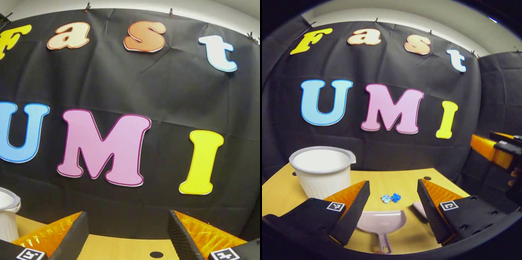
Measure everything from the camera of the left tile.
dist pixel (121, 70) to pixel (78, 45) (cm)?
About 29.6 cm.

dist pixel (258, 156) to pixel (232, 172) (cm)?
About 18.1 cm.

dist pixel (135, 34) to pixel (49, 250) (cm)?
About 97.6 cm.

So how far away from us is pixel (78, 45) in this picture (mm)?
About 730 mm from the camera.

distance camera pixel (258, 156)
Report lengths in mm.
The depth is 636 mm.

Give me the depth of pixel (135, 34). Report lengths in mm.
Estimated at 772 mm.

